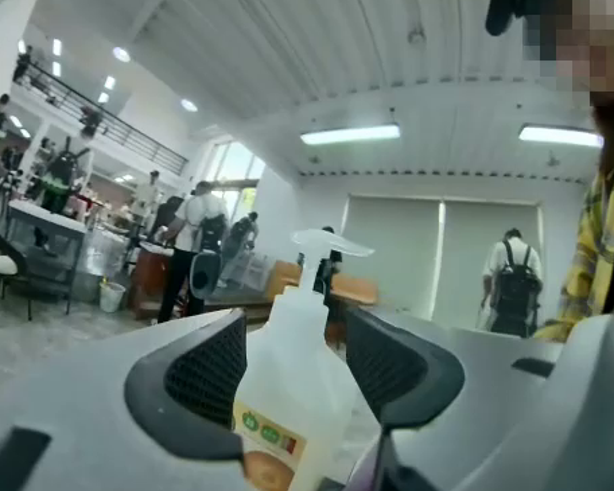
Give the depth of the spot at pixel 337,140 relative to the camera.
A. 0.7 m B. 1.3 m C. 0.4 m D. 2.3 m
D
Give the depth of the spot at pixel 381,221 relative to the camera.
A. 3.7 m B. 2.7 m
A
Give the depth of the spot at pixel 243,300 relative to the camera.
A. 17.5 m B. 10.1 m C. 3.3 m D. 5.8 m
C
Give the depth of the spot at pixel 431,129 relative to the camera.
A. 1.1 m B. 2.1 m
B
